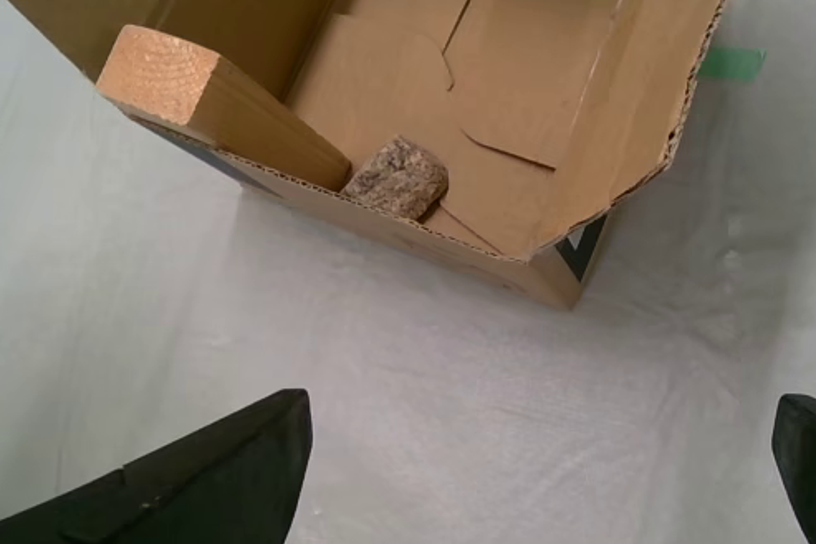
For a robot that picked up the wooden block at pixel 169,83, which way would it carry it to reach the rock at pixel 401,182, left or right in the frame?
right
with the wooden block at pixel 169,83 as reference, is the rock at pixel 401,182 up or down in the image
down
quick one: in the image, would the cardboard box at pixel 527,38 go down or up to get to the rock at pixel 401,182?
down
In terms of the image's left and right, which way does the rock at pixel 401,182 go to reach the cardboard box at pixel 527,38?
right
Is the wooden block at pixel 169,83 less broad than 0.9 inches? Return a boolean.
False
